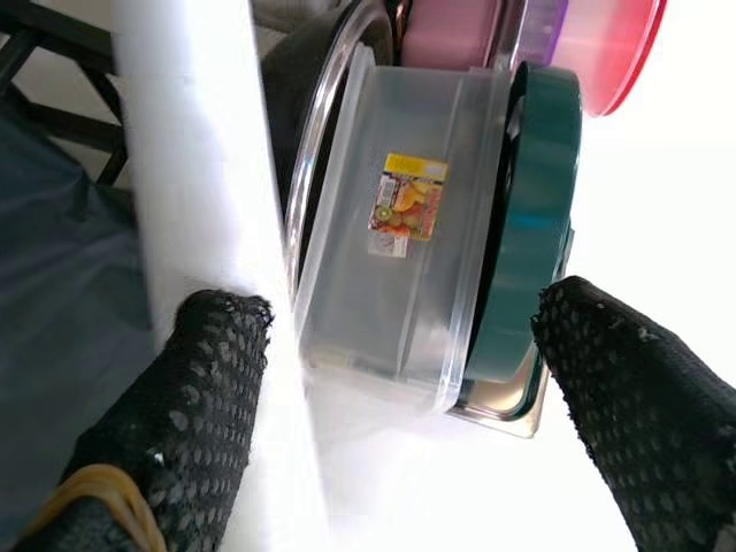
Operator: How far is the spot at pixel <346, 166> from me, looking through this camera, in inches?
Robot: 16.4 in.
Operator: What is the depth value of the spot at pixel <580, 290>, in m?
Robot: 0.088 m.
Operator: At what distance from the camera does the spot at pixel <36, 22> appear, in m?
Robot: 0.471 m.
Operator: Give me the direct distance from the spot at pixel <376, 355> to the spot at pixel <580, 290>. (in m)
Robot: 0.307 m.
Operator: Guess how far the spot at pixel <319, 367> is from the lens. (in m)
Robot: 0.397 m.
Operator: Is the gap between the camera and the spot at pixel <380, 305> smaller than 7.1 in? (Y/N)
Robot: N.
